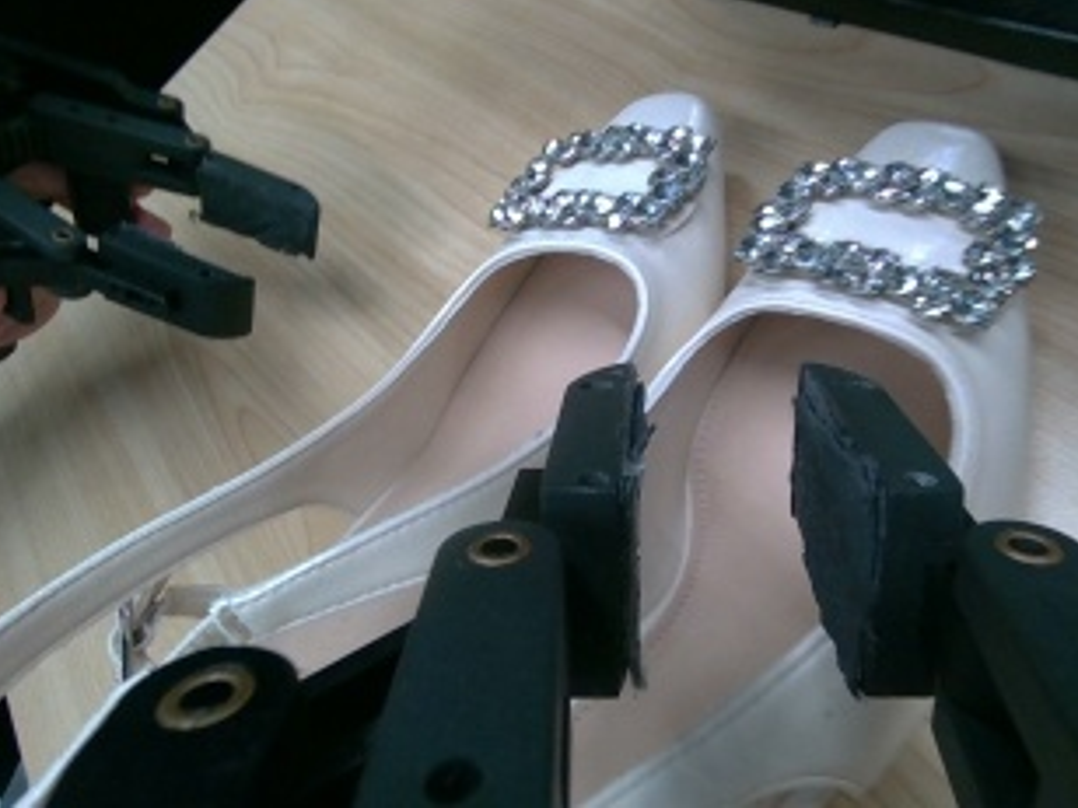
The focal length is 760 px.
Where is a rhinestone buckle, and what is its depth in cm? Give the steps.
Position in the image: (950, 295)
Opposite edges: (773, 198), (1035, 275)
Apparent span = √((1035 − 773)² + (275 − 198)²) = 273 px
Physical span ≈ 5.6 cm
Depth = focal length × physical span ÷ apparent span = 760 × 5.6 ÷ 273 = 15.6 cm
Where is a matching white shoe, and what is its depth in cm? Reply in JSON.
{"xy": [887, 246], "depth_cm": 15.3}
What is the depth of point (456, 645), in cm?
5.9
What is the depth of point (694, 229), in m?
0.183
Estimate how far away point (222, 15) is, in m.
0.461
